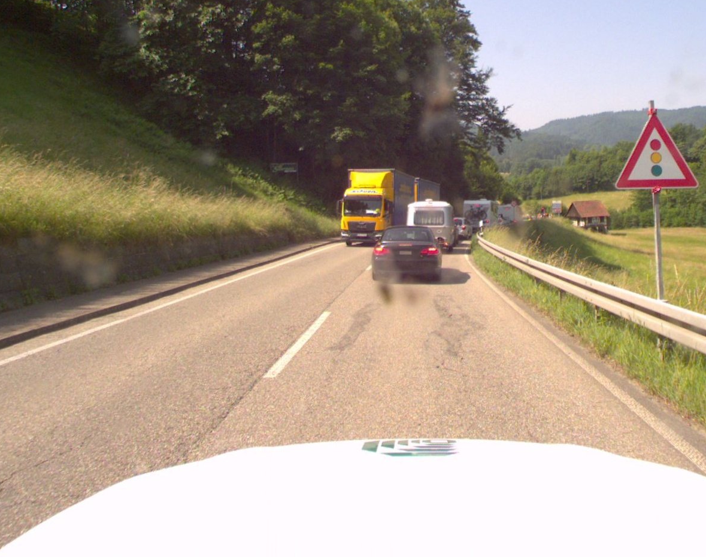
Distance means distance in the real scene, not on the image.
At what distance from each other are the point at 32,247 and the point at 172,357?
5821 millimetres

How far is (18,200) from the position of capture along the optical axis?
1118 cm

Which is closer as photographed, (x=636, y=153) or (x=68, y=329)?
(x=636, y=153)

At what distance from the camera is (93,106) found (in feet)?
129

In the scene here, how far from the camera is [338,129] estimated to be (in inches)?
1600

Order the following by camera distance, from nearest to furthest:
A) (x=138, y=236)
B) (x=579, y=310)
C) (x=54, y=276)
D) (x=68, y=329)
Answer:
(x=579, y=310) → (x=68, y=329) → (x=54, y=276) → (x=138, y=236)

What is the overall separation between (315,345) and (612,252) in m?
61.2

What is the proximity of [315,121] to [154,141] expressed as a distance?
10.6 m

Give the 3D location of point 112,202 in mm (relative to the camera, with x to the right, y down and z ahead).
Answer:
(-5426, -1761, 13683)

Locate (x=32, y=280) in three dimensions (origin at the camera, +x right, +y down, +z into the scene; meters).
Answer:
(-5.66, 0.00, 10.95)

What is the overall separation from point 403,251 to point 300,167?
39.8m

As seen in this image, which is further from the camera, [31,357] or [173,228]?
[173,228]

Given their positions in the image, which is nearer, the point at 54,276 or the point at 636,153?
the point at 636,153

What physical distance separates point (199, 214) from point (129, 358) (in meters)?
12.0

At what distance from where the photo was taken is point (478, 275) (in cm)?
1546

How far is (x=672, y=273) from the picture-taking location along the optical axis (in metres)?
55.1

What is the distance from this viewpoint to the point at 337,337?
7.66 metres

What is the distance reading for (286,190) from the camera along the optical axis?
41.5 metres

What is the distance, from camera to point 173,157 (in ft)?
118

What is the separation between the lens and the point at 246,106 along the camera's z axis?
42346mm

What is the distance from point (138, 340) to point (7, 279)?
3.99m

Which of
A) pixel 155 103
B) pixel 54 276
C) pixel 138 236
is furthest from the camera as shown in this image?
pixel 155 103

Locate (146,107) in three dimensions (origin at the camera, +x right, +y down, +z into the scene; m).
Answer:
(-14.45, -12.00, 41.55)
